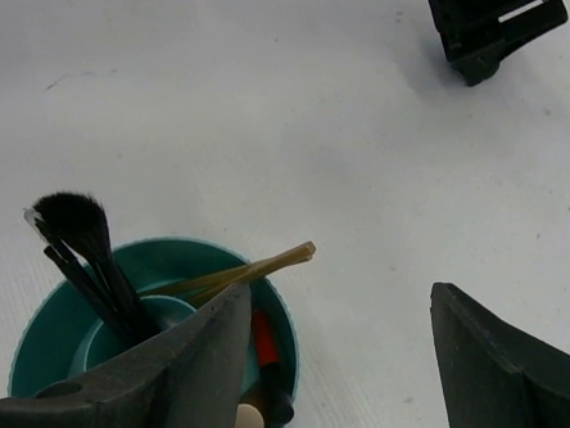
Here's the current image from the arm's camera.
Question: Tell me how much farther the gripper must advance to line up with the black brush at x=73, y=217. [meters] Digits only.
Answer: 0.059

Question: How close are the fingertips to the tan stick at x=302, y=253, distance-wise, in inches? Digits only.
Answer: 5.2

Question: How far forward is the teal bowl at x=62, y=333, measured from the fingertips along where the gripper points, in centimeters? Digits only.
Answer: 6.9

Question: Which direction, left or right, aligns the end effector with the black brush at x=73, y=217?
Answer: left

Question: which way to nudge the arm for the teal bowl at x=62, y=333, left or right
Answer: left

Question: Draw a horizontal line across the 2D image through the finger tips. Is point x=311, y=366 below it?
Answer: yes

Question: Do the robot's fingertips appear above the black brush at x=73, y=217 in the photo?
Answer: no

